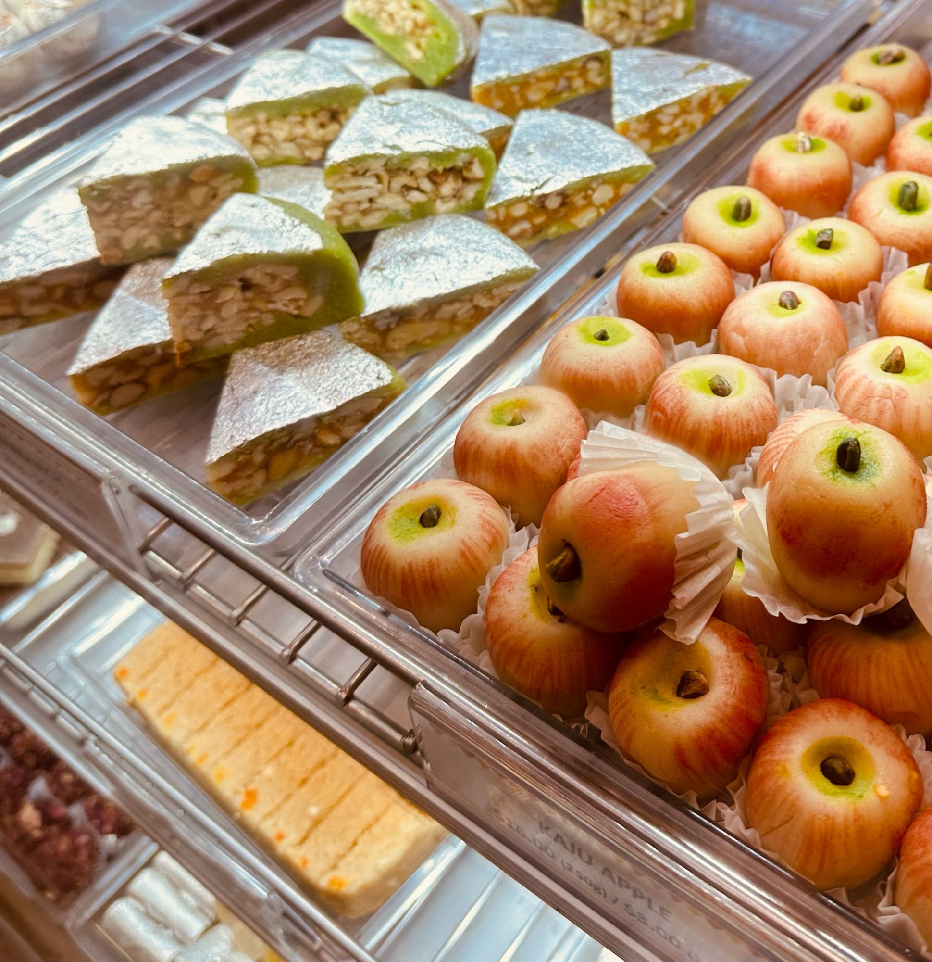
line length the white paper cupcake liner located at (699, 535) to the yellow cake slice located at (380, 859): 185 mm
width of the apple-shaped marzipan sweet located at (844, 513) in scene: 40 mm
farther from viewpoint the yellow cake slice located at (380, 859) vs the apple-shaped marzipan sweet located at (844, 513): the yellow cake slice
